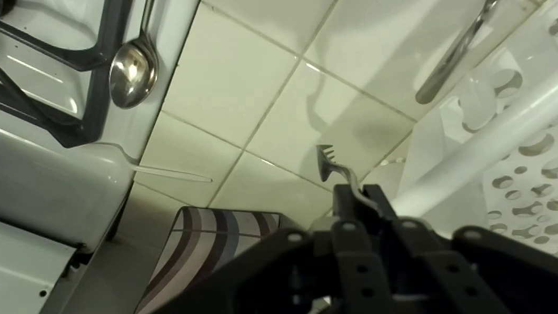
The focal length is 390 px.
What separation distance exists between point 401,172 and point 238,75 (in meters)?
0.160

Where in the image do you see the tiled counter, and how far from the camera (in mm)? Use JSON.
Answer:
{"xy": [230, 75], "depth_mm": 311}

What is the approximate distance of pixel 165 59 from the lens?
1.034 feet

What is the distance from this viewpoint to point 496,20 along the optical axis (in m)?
0.250

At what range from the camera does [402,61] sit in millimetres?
280

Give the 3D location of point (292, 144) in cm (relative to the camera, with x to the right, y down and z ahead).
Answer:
(1.3, -1.2, 34.9)

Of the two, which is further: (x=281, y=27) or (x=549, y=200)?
(x=549, y=200)

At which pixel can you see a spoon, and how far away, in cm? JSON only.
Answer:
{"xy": [132, 72], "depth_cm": 31.3}

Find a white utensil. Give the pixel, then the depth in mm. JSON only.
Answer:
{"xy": [175, 174], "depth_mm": 395}

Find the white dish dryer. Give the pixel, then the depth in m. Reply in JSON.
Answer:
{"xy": [508, 123], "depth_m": 0.171}

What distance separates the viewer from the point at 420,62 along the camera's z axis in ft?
0.911

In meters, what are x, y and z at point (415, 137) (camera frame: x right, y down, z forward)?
(0.108, -0.016, 0.303)

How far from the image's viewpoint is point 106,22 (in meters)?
0.302

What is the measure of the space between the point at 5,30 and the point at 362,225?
1.015ft

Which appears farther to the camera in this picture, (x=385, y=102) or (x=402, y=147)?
(x=402, y=147)

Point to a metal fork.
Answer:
(338, 169)

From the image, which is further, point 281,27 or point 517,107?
point 281,27

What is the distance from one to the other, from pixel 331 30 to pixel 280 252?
7.96 inches

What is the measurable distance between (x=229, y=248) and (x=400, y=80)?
22.4cm

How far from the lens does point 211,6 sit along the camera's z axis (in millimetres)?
275

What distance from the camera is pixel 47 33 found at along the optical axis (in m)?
0.350

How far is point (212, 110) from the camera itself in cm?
33.8
